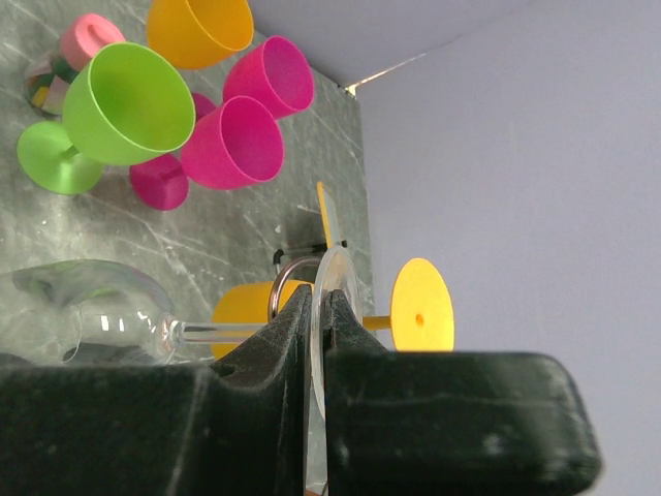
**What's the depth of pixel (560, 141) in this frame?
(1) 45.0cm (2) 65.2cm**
2

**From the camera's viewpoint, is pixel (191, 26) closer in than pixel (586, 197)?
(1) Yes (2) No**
1

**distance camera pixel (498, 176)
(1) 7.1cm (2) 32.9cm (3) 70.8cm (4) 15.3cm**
3

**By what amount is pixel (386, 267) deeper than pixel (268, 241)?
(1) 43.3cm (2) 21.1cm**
2

